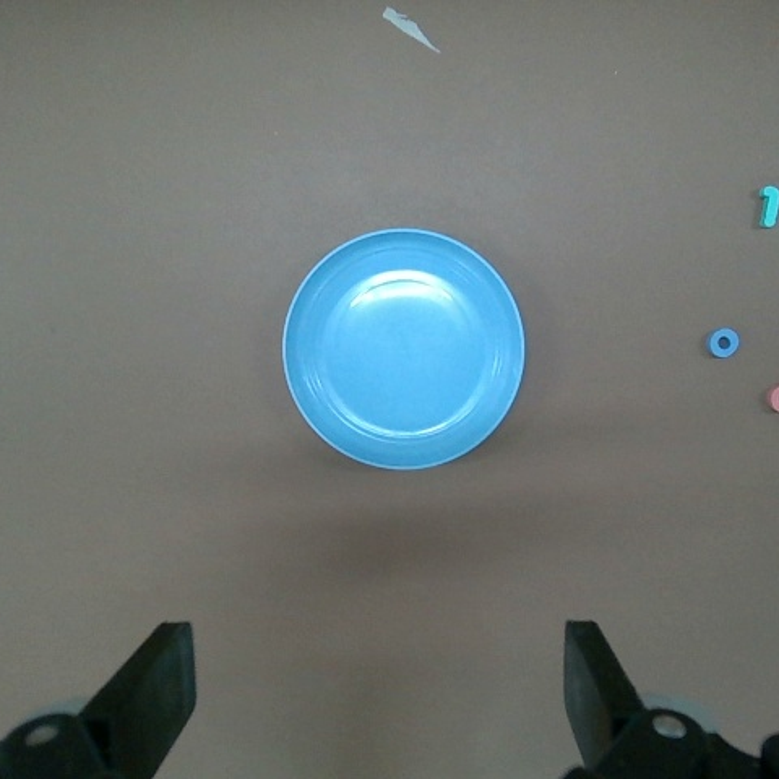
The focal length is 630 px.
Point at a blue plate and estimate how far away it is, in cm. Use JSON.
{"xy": [403, 341], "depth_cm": 53.2}
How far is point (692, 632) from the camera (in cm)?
57.9
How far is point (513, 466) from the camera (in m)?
0.554
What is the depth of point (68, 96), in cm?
50.6
